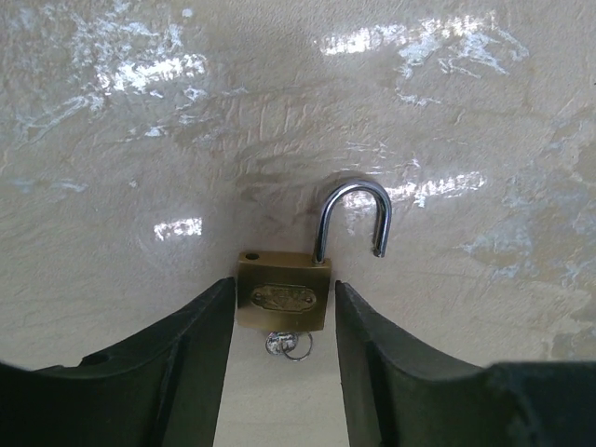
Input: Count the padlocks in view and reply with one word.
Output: One
Input: Is point (397, 184) nearer than 60mm to the camera or not? Reply YES or NO.
Output: NO
Input: Checking: how far is point (394, 181) from my camera right now?
Output: 143mm
Input: How far into the scene is the brass padlock at (283, 293), counting from the camera?
Output: 142mm
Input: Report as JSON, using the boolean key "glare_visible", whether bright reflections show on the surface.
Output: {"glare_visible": true}
Input: Need depth of point (307, 372) from the camera.
Output: 177mm
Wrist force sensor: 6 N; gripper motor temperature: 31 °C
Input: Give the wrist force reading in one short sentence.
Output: The wrist force sensor reads 6 N.
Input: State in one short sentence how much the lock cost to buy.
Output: I can't tell the lock's price from this photo.
